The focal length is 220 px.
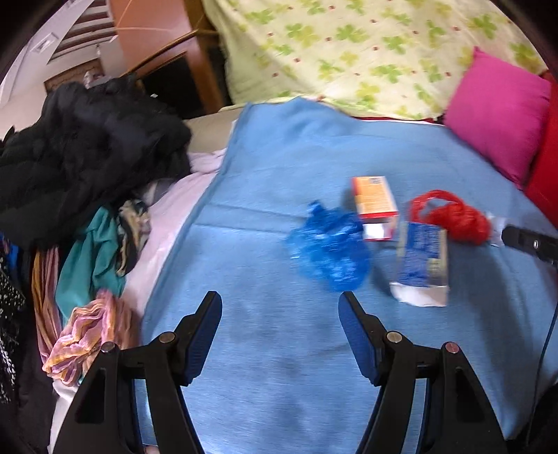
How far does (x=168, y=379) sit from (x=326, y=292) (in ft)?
0.649

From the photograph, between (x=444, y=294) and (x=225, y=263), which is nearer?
(x=444, y=294)

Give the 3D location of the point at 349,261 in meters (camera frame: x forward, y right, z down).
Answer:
(0.198, 0.069, 0.021)

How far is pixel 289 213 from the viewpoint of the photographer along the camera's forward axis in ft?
1.054

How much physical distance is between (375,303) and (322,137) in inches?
16.60

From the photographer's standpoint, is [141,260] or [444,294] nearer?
[444,294]

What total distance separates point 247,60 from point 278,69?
155 mm

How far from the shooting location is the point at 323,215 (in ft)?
0.726

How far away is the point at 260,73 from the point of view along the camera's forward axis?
0.722m

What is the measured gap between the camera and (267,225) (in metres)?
0.314

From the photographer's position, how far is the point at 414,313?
0.185 metres

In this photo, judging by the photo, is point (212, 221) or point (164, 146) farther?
point (164, 146)

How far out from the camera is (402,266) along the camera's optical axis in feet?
0.618

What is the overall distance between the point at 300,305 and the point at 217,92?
0.868 meters

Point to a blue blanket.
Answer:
[279,349]

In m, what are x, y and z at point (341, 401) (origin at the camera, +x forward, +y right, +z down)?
(0.149, 0.058, 0.148)

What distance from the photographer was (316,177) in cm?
37.4

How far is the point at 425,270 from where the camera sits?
0.580ft
